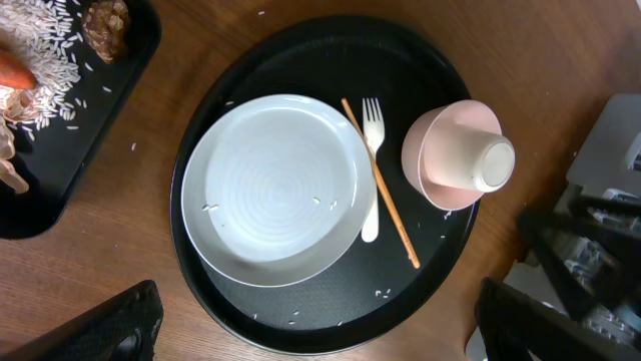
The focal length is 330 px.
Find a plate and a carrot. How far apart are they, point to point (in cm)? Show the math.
Plate: at (278, 186), depth ≈ 32.4 cm
Carrot: at (16, 75), depth ≈ 21.8 cm
Difference across the image ≈ 18.1 cm
Depth difference = 32.4 - 21.8 = 10.6 cm
Total distance = sqrt(difference across the image^2 + depth difference^2) = sqrt(18.1^2 + 10.6^2) = 21.0 cm
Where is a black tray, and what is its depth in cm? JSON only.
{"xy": [353, 56], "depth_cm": 32.4}
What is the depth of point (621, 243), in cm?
18.5
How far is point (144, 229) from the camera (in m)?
0.285
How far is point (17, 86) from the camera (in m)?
0.221
